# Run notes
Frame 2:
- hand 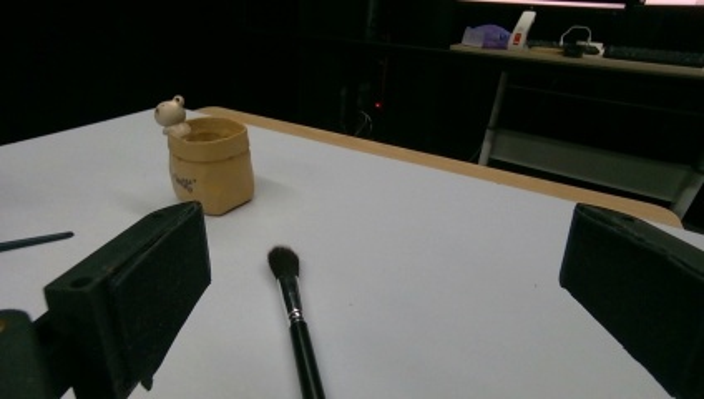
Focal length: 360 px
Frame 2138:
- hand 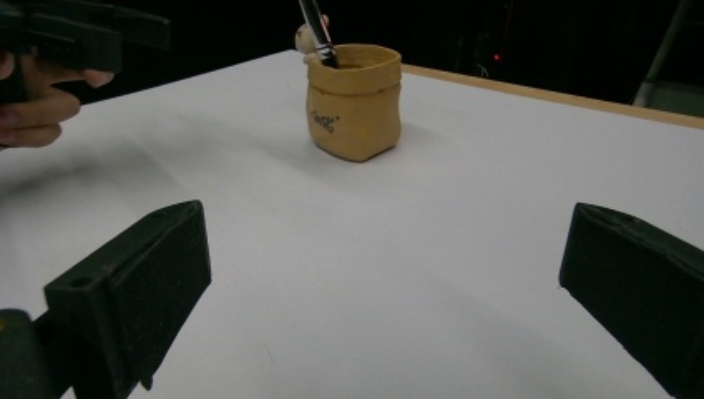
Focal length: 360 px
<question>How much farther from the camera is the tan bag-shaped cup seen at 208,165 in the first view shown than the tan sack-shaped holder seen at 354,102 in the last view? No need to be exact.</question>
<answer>53 mm</answer>
